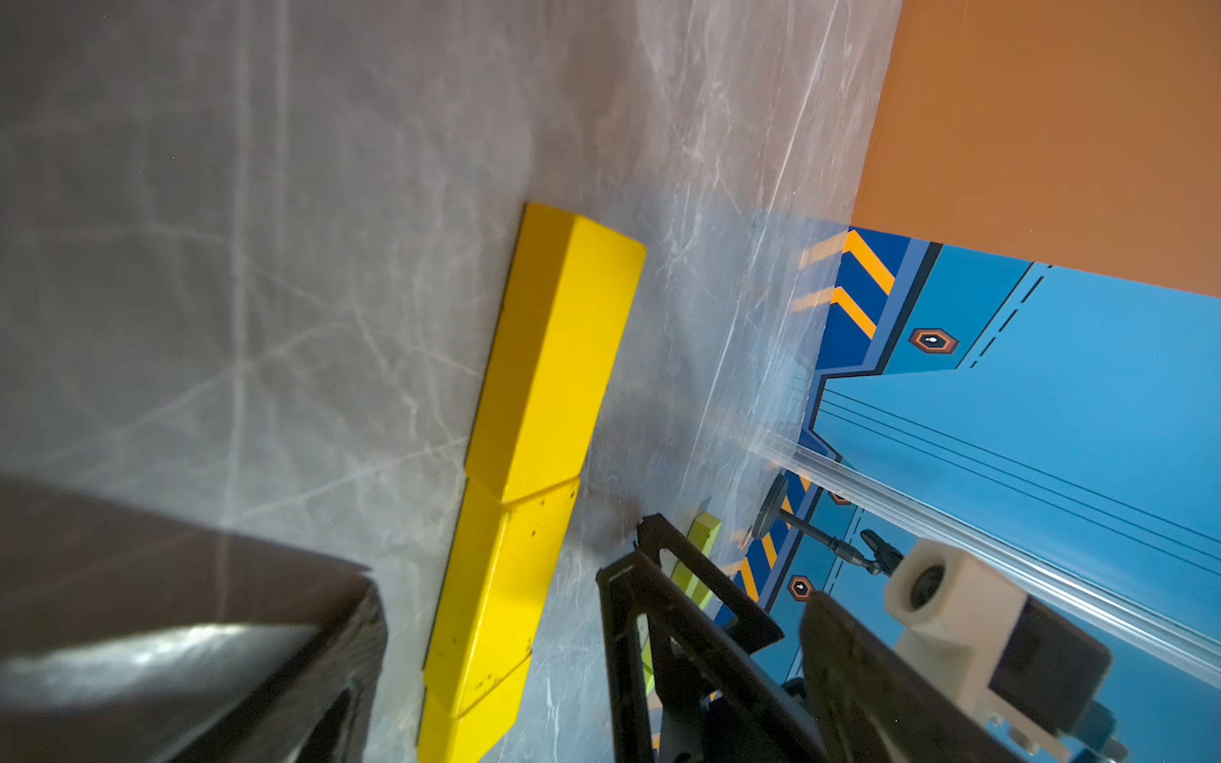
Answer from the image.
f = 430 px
From end to end, how long is the yellow block seen at x=574, y=276 in centimeters? Roughly is fine. Say it as you would aloud. -> Six centimetres.
